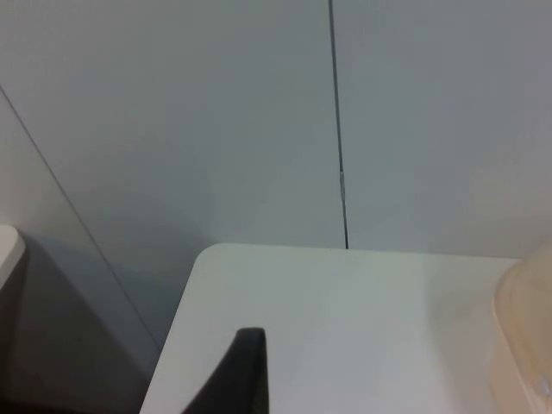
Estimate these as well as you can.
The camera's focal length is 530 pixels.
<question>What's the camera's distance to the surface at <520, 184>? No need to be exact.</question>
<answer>roughly 598 mm</answer>
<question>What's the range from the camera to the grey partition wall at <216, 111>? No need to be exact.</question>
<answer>roughly 589 mm</answer>
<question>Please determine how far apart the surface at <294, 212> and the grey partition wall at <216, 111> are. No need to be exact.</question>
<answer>roughly 180 mm</answer>
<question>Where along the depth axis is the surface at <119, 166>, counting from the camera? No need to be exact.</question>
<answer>roughly 687 mm</answer>
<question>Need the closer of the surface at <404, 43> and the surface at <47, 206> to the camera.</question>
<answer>the surface at <404, 43></answer>
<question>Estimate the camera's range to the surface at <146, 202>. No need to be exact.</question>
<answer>roughly 732 mm</answer>
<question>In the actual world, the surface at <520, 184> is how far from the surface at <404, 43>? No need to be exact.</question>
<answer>roughly 225 mm</answer>
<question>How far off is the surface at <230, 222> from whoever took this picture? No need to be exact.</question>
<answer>roughly 736 mm</answer>
